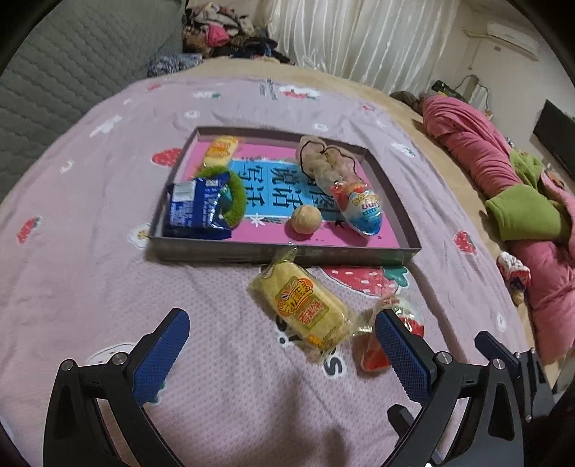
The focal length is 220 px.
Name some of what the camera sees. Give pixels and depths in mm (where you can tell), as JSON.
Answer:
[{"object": "purple bedspread", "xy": [90, 258]}, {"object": "blue packet", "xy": [197, 212], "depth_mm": 194}, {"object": "red egg-shaped sweet", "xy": [375, 357], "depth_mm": 151}, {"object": "tray", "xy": [230, 251], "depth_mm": 201}, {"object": "yellow snack packet", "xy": [302, 305], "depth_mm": 171}, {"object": "small round beige ball", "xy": [306, 220], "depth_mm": 231}]

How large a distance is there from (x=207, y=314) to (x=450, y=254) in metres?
0.344

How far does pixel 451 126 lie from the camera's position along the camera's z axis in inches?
22.75

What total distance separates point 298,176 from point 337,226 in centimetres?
9.8

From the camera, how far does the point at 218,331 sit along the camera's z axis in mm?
170

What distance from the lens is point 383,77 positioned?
6.232 ft

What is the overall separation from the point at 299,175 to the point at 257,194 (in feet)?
0.256

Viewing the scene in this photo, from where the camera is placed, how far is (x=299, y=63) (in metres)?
1.669

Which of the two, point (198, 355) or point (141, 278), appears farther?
point (141, 278)

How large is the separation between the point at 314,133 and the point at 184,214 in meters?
0.321

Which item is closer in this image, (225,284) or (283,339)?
(283,339)

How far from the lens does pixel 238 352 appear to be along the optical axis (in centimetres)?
16.1

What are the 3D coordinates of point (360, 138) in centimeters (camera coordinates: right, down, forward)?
(16.9, -23.6, 42.9)

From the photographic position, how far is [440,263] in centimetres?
26.3

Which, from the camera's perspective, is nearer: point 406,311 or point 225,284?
point 406,311

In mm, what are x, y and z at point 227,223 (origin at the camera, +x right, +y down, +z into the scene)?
(-58, -23, 221)

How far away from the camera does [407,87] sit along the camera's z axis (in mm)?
1979

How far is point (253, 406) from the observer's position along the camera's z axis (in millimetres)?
134
